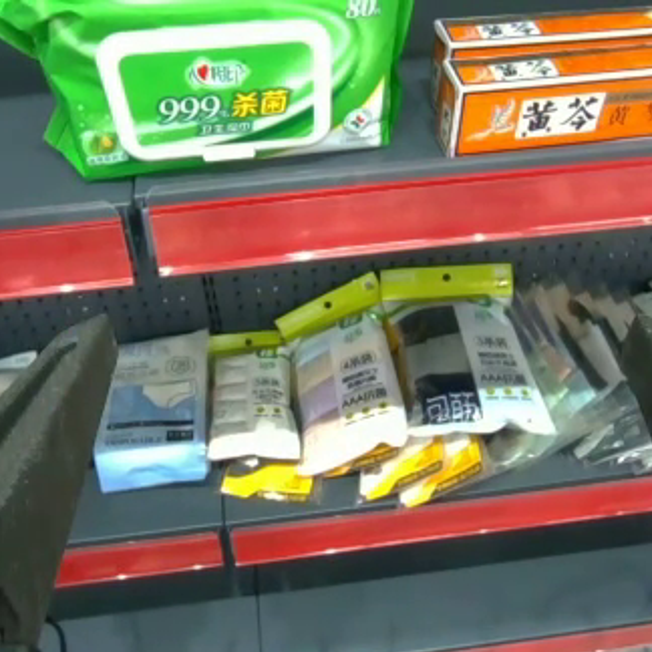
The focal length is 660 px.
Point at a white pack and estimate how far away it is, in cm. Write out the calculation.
Location: (252, 421)
Edges: (212, 396), (290, 396)
Span in pixels = 290 − 212 = 78 px
True span ≈ 8.7 cm
Depth = focal length × true span / span in pixels = 660 × 8.7 / 78 = 73.6 cm
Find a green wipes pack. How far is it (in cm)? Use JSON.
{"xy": [194, 81], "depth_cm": 33.2}
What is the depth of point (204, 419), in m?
0.711
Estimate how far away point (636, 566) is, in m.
1.014
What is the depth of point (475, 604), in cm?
98.7
